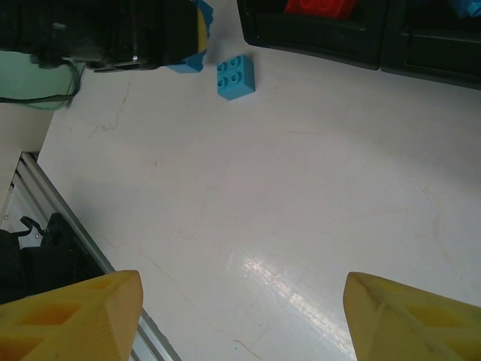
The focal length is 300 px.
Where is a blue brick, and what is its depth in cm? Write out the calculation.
Position in the image: (236, 77)
Edge pixels: (233, 58), (237, 97)
Apparent size = √((237 - 233)² + (97 - 58)²) = 39 px
True size ≈ 3.6 cm
Depth = focal length · true size / apparent size = 300 · 3.6 / 39 = 27.7 cm
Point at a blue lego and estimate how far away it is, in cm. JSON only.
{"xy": [192, 64], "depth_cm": 28.6}
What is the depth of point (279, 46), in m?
0.241
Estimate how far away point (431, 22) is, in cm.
17.9
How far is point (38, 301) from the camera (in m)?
0.071
